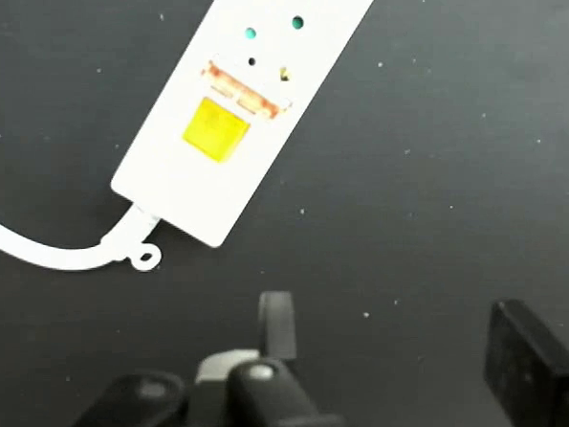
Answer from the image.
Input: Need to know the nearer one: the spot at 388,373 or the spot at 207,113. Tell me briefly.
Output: It looks like the spot at 207,113 is nearer.
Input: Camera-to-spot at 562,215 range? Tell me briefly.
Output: 335 millimeters.
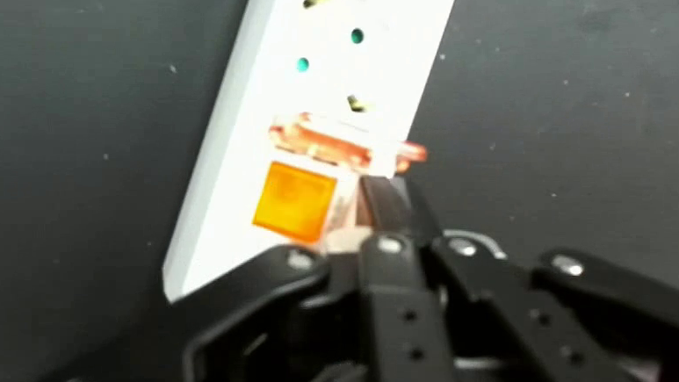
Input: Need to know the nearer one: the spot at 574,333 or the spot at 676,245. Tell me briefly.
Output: It looks like the spot at 574,333 is nearer.
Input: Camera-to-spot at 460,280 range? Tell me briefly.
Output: 120 millimeters.
